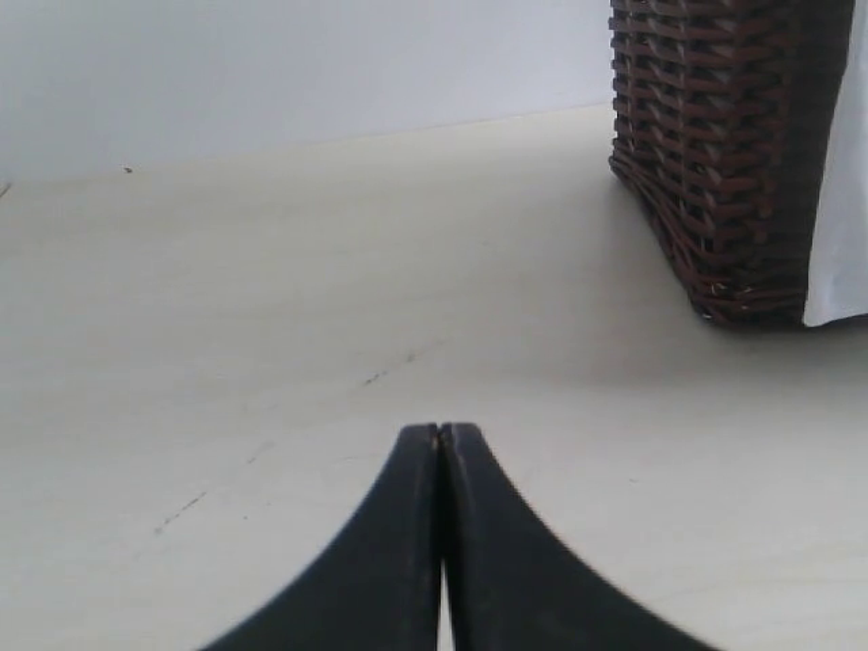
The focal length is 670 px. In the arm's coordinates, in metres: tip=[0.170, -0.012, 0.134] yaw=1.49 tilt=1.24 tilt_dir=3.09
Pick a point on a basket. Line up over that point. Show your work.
Basket: at (719, 151)
Going straight down, the gripper lands: below the image
Gap right in the image ≈ 0.142 m
Gap up in the image ≈ 0.243 m
Image right, in the arm's axes = (cos(yaw), sin(yaw)) = (cos(1.49), sin(1.49)) = (0.081, 0.997)
Image up, in the arm's axes = (-sin(yaw), cos(yaw)) = (-0.997, 0.081)
Move = gap right × image right + gap up × image up = 0.142 × (0.081, 0.997) + 0.243 × (-0.997, 0.081) = (-0.231, 0.161) m
Target = tip + move = (0.170, -0.012) + (-0.231, 0.161) = (-0.061, 0.149) m
Length of the move = √((-0.231)² + 0.161²) = 0.282 m
Lined up already (within 0.02 m)? 0.282 ≥ 0.02, so no
